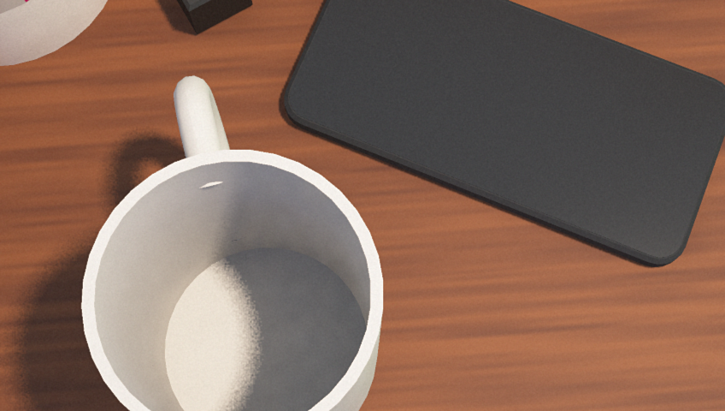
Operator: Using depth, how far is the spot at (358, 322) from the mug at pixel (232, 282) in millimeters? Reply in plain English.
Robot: The spot at (358, 322) and the mug at pixel (232, 282) are 44 mm apart.
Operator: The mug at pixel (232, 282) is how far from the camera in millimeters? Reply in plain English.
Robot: The depth of the mug at pixel (232, 282) is 381 mm.
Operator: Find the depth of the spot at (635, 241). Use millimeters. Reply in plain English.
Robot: From where the picture was taken, the spot at (635, 241) is about 381 mm away.
